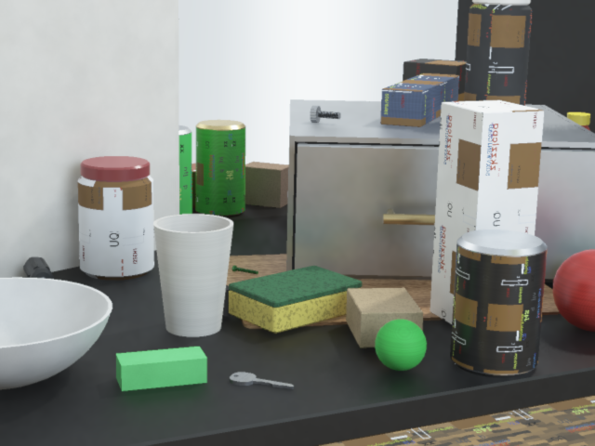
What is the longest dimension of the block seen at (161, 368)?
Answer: About 7.1 cm, I think.
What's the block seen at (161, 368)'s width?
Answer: 2.9 cm
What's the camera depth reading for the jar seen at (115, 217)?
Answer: I'd say 110.6 cm.
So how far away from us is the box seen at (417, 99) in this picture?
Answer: Roughly 118.0 cm.
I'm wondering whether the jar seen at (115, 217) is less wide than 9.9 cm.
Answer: yep
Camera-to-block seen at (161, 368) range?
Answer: Estimated at 84.6 cm.
